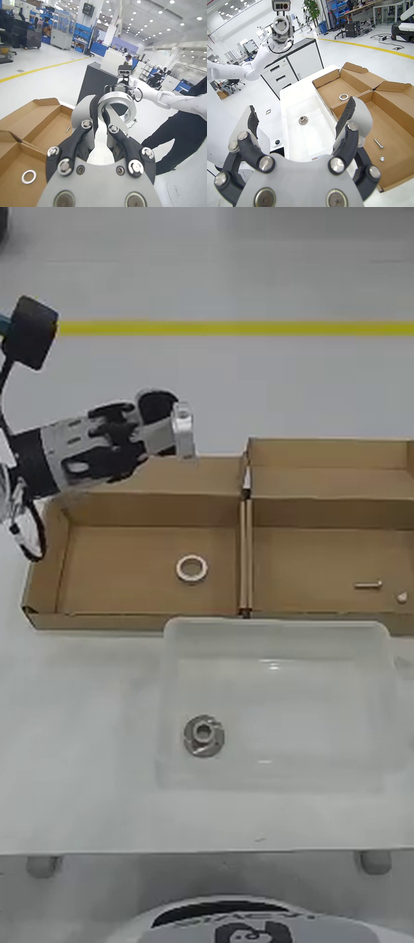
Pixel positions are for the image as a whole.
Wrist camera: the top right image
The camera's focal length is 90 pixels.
Operator: Guess how far the dark cabinet seen at column 300, row 56 is from the lens. In cm, please. Number only.
Robot: 104
Operator: Could you tell me how far apart pixel column 213, row 94 and the dark cabinet seen at column 300, row 56 really are? In cm, please. Number only.
Robot: 89
Operator: Where along the depth axis is pixel column 270, row 95, counting from the camera? In cm, please. Number only.
Robot: 235
Operator: Estimate the distance from the camera to pixel column 233, row 109. In cm, please. Number only.
Robot: 260
Operator: How do pixel column 381, row 28 and pixel column 317, row 54 compare, which is closer to the camera?
Robot: pixel column 317, row 54
